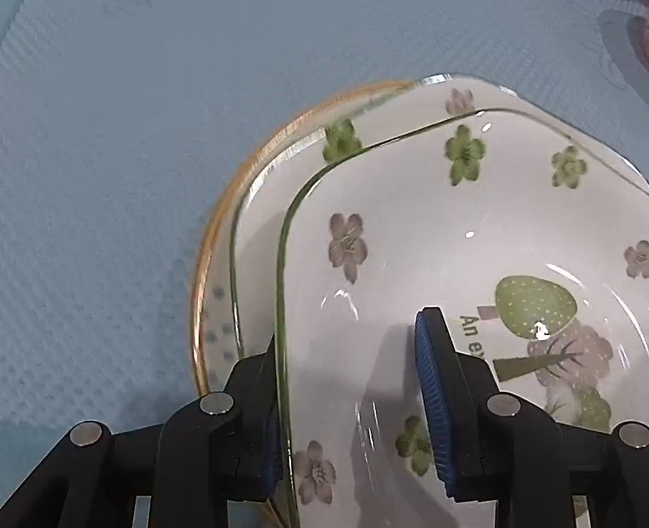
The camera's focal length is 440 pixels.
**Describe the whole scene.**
A stack of pale, glossy dishes sits on a light blue textured surface. The upper ones have green rims and flower patterns, and the top one also shows trees, while the bottom one has an orange-brown rim. Two black gripper fingers reach in from the lower edge, on either side of the top dish's rim.

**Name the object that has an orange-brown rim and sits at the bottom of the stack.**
It is a round plate or shallow dish, mostly hidden by the dishes on top of it.

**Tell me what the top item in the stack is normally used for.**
Serving or holding food.

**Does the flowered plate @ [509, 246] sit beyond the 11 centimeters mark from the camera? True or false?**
True

